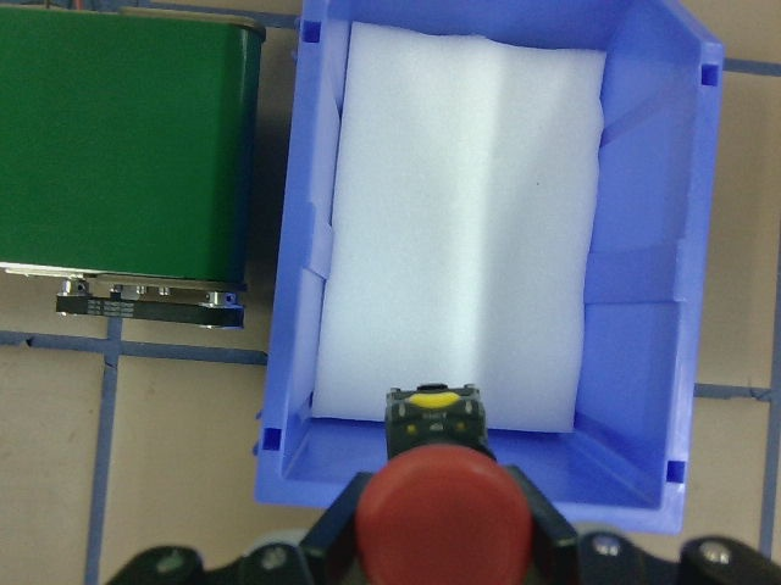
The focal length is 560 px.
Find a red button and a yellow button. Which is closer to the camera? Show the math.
Red button: at (443, 518), depth ≈ 12.2 cm
Yellow button: at (443, 399), depth ≈ 16.1 cm
Compare the depths: 12.2 < 16.1
Answer: red button
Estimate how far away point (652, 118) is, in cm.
32.6
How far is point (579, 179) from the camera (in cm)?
38.8
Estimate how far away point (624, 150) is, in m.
0.356
